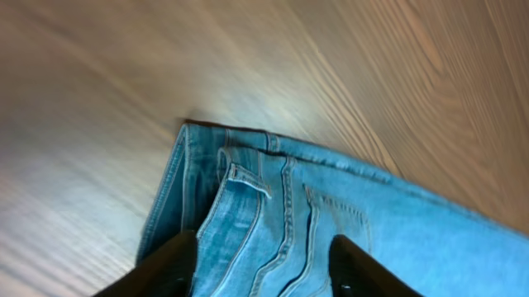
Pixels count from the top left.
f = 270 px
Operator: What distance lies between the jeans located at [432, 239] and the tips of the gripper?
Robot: approximately 0.403 meters
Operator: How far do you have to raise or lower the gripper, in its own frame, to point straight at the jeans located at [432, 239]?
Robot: down by 0.223 meters
